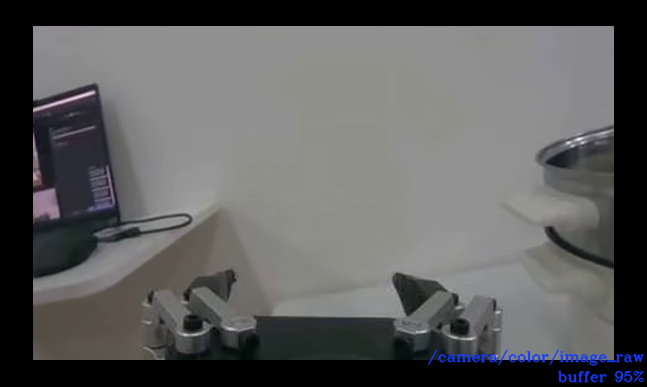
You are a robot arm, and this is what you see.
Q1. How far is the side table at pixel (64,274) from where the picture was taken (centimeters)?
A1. 45.5 centimeters.

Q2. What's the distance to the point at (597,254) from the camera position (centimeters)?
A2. 33.7 centimeters.

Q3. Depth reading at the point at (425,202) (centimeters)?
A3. 68.3 centimeters.

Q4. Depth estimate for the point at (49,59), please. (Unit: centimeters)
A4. 74.0 centimeters.

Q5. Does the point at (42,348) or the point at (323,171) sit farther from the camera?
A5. The point at (42,348).

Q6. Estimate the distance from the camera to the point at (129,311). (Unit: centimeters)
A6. 80.0 centimeters.

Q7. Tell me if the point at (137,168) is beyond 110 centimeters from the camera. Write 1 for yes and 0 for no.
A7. 0

